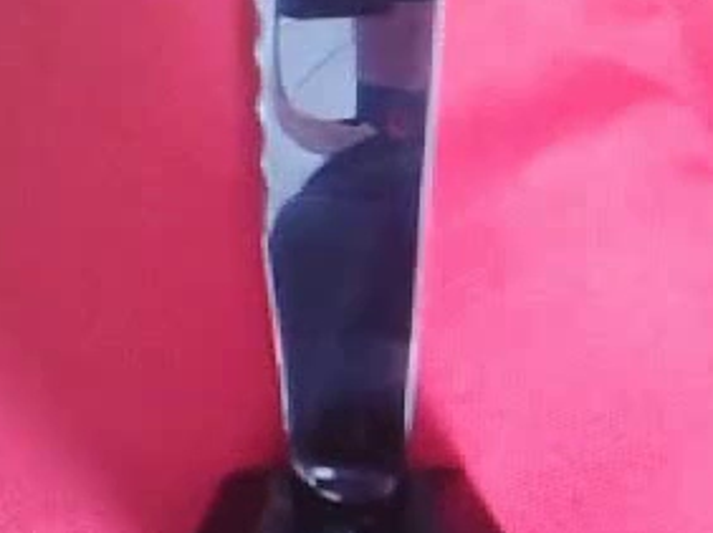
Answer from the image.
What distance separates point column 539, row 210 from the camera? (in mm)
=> 112
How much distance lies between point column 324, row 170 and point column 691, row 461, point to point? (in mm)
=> 44
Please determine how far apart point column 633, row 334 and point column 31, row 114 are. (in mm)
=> 58
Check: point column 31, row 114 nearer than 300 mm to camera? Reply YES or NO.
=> YES
